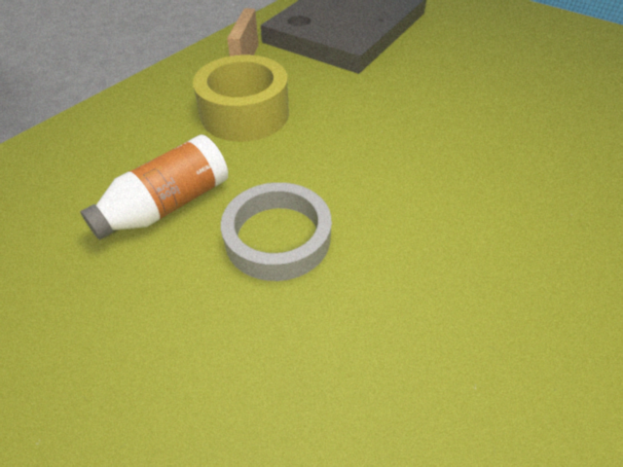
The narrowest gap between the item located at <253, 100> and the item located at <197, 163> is 49 millimetres.
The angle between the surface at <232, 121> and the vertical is 0 degrees.
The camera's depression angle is 49 degrees.
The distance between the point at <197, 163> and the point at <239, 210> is 61 millimetres.
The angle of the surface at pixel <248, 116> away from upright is 0 degrees.
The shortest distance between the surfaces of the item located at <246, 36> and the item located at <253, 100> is 32 millimetres.
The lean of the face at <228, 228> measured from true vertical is 89 degrees.
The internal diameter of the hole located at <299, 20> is 35 millimetres.
